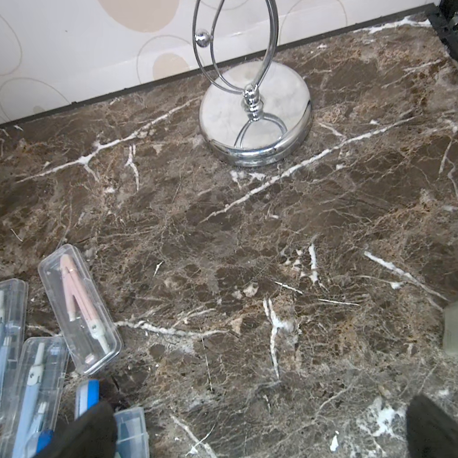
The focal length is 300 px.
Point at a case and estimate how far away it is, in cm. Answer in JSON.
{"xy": [87, 325], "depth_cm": 31.0}
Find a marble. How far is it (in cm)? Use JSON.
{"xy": [279, 279], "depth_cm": 31.0}
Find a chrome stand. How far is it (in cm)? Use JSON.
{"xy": [256, 127], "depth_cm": 35.9}
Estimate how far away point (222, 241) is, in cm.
33.4
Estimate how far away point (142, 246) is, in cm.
34.7
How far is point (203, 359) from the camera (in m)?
0.292
